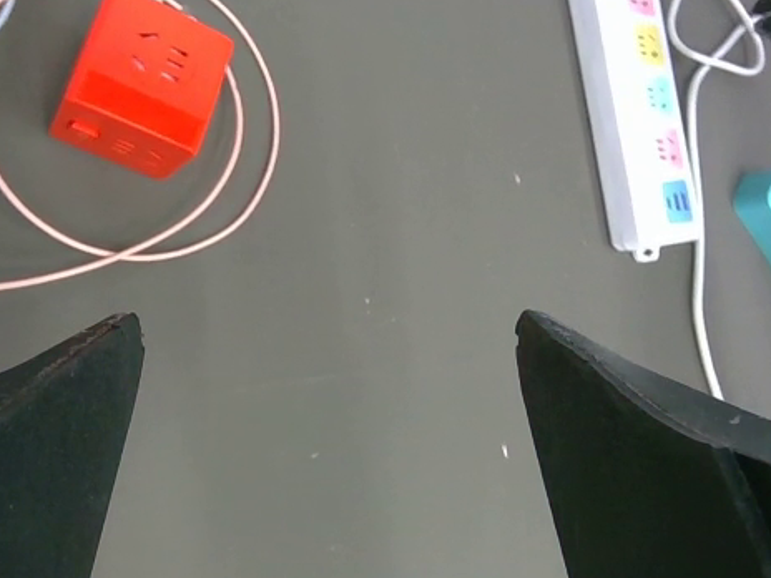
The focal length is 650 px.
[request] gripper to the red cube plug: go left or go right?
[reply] left
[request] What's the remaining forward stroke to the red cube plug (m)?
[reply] 0.153 m
